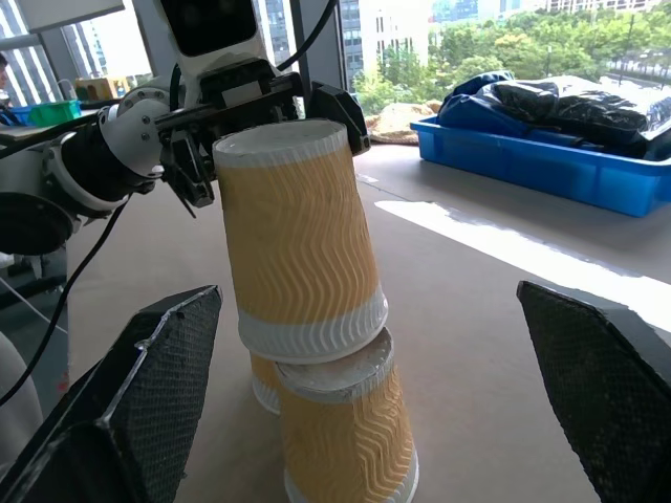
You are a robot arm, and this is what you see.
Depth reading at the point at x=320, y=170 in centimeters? 14.9 cm
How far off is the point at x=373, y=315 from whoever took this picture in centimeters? 17.6 cm
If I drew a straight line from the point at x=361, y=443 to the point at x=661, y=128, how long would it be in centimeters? 46.2 cm
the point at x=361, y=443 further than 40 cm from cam no
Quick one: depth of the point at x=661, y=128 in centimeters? 41.8 cm
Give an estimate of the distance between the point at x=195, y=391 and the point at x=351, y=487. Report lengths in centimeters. 12.5 cm
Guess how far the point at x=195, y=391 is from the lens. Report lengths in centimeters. 8.3 cm
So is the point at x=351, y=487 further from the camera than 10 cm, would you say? yes
